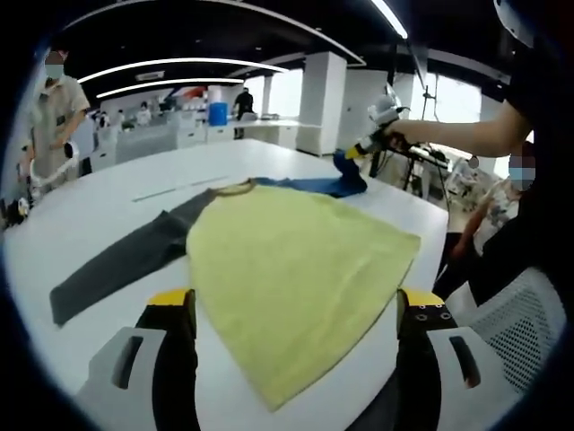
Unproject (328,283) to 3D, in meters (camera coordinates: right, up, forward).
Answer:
(0.045, -0.094, 0.234)

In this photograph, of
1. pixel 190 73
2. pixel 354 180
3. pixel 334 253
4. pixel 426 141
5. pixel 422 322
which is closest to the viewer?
pixel 422 322

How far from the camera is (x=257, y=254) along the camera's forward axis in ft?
0.892

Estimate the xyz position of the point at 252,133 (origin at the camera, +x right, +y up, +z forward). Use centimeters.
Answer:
(-80.5, 149.2, 337.1)

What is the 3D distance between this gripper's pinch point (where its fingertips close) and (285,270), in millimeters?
129

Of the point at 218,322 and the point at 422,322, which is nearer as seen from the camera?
the point at 422,322

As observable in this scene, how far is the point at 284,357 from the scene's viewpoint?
0.143 m

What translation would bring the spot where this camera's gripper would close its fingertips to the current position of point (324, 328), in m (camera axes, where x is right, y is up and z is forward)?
(0.035, -0.075, 0.052)

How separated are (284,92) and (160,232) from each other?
599.4 centimetres

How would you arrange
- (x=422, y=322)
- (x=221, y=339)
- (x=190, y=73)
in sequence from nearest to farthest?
(x=422, y=322) → (x=221, y=339) → (x=190, y=73)

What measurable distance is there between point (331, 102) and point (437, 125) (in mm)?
4282

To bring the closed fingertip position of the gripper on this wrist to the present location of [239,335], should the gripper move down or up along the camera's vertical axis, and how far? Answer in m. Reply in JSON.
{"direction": "down", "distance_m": 0.077}

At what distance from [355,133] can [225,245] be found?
16.757ft

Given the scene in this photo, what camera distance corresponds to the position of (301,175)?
0.607 meters

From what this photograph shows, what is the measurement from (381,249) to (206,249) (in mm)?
290

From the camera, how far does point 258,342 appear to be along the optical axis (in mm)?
156

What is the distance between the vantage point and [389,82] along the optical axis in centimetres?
62.8

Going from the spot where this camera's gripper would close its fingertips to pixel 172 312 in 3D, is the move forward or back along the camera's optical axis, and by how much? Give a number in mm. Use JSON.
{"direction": "back", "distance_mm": 52}

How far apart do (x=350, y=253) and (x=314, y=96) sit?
14.618 ft

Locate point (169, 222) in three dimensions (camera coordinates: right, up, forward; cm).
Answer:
(-24.3, -2.1, 31.1)

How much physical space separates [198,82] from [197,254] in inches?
281.68

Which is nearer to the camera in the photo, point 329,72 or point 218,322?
point 218,322

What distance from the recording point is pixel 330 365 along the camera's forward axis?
0.455 feet

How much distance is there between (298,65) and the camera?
4363 millimetres

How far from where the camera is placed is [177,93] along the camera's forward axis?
4359mm

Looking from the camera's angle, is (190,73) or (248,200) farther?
(190,73)

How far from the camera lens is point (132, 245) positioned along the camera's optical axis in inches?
9.34
